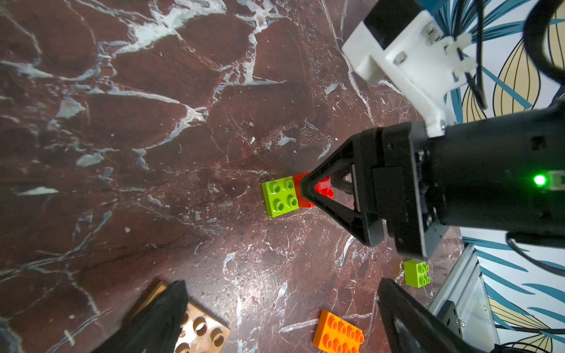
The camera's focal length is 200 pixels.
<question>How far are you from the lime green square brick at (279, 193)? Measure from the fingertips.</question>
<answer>about 10.0 cm</answer>
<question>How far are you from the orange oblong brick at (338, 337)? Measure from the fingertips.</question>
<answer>about 17.1 cm</answer>
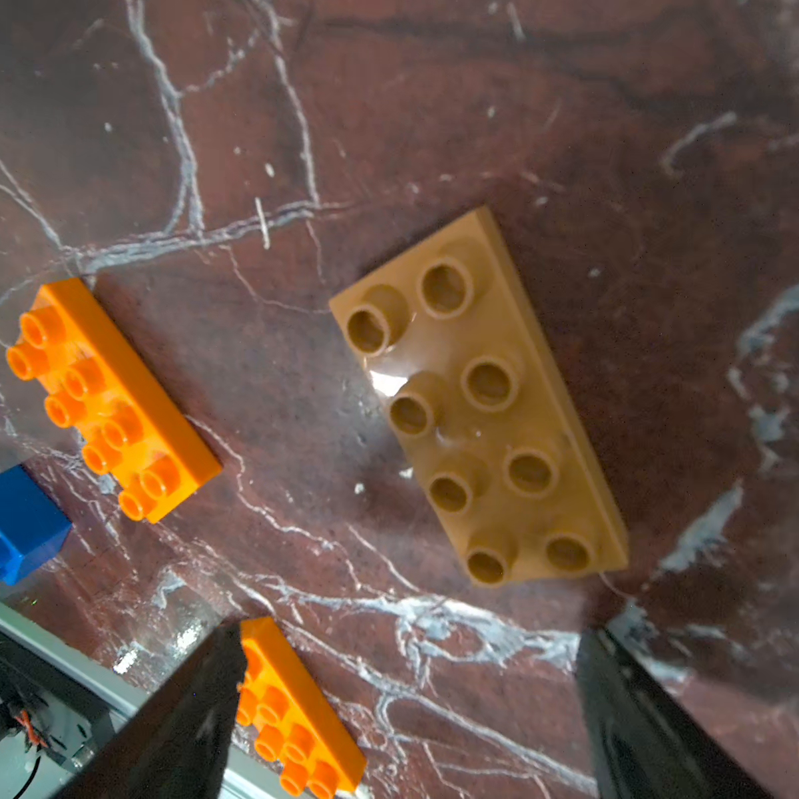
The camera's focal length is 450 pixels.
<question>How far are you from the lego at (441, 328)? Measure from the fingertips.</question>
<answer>about 6.4 cm</answer>
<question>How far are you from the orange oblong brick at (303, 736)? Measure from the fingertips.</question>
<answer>about 8.7 cm</answer>
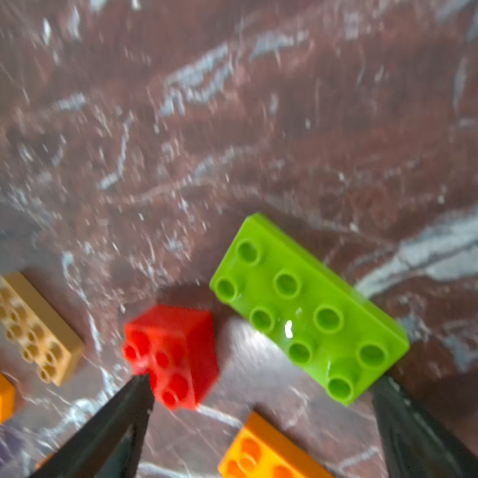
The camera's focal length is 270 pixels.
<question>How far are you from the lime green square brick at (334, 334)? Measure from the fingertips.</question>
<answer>about 3.2 cm</answer>
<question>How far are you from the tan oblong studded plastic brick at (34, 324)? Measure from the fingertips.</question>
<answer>about 14.6 cm</answer>
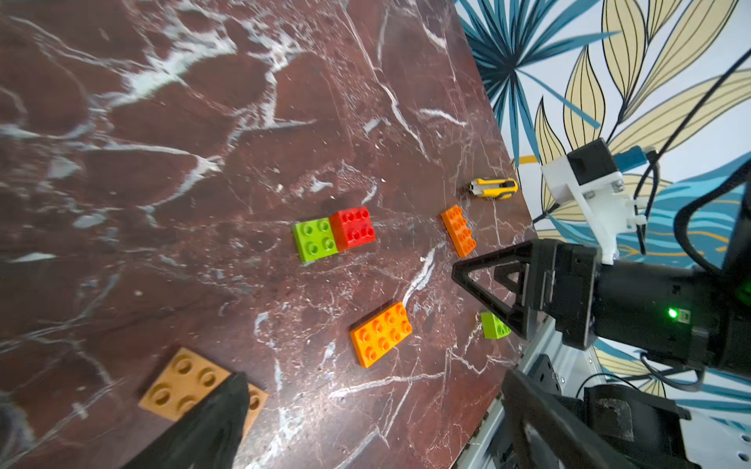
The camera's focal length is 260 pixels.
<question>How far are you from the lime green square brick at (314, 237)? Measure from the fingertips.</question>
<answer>about 15.2 cm</answer>
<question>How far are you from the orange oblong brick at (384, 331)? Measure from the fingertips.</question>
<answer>about 16.3 cm</answer>
